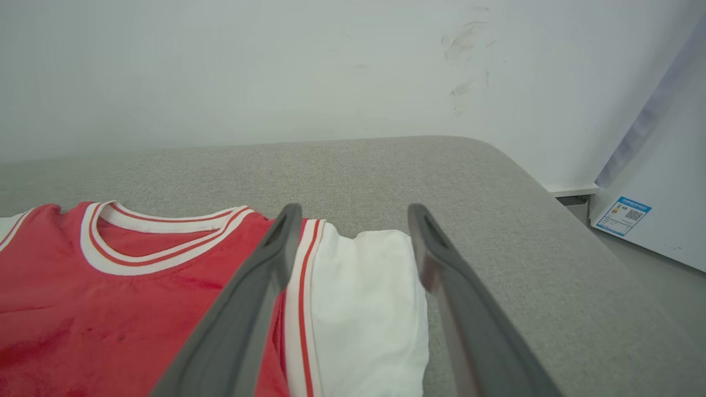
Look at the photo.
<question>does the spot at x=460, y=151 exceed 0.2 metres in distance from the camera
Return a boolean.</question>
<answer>True</answer>
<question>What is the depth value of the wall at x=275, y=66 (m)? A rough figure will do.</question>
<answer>Approximately 0.48 metres.</answer>
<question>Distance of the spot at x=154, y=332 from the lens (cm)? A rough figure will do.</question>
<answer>Approximately 16 centimetres.</answer>
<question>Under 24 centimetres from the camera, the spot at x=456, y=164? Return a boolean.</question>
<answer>False</answer>
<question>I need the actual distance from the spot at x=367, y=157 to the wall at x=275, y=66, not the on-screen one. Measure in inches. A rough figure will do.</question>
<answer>Approximately 10 inches.</answer>
